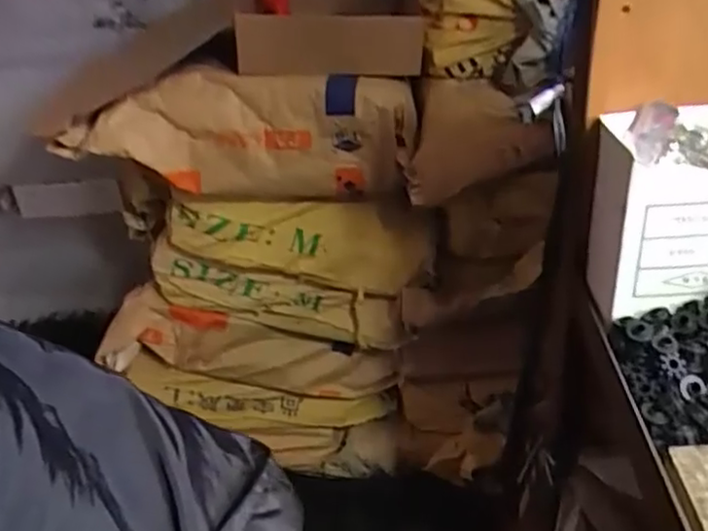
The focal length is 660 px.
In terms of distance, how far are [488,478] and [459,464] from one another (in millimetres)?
64

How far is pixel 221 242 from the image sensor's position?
44.17 inches

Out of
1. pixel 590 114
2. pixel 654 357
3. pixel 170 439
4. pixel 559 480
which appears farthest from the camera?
pixel 559 480

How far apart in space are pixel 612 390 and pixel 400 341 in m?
0.530

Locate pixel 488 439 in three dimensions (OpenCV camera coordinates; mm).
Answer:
(255, 329, 1244)

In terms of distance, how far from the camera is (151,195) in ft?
4.519

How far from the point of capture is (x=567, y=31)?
1.629ft

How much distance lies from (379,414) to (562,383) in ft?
2.199

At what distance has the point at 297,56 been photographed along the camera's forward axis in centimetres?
94.8

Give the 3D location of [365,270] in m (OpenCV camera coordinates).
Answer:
(0.019, 0.009, 1.124)

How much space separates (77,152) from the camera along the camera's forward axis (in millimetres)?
1015

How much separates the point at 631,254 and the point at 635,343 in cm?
6.8

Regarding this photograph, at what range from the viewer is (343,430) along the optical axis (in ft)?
4.550

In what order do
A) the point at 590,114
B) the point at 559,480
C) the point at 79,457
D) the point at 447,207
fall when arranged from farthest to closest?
the point at 447,207 → the point at 559,480 → the point at 590,114 → the point at 79,457

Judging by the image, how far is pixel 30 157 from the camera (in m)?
1.690

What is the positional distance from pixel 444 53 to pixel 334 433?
79.3 cm

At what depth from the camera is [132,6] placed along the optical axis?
59.42 inches

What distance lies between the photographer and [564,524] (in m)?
0.778

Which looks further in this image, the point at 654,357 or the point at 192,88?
the point at 192,88

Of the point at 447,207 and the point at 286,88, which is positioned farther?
the point at 447,207

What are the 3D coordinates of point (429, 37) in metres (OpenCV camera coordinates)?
(0.117, -0.353, 1.019)

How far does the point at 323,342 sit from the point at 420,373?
0.196 m
